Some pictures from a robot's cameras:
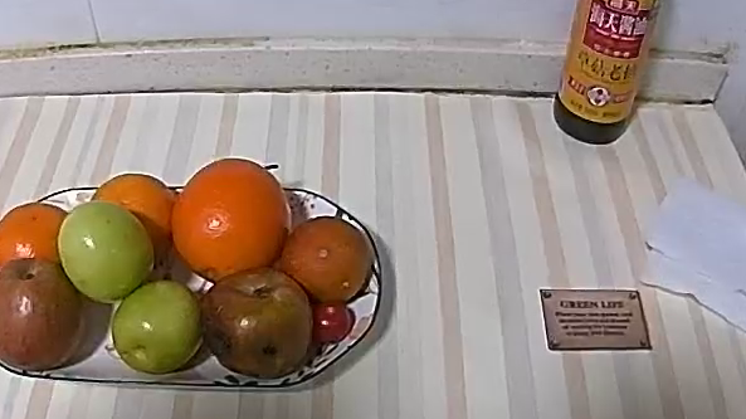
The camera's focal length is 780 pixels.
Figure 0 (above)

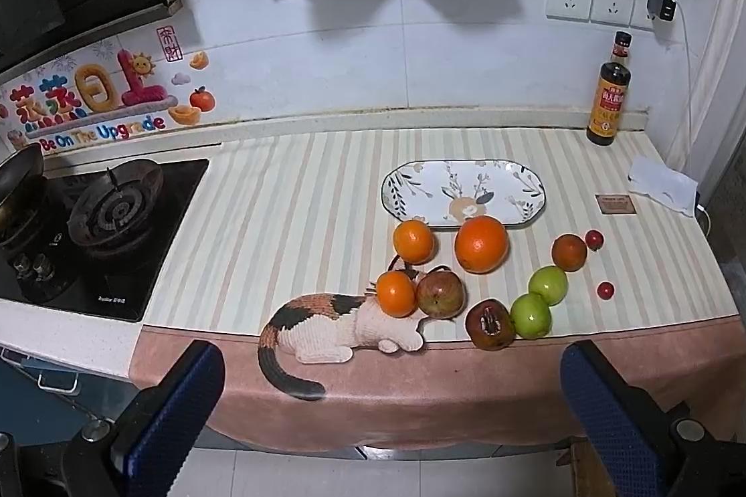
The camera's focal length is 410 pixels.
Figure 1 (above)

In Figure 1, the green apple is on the right.
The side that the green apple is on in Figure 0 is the left.
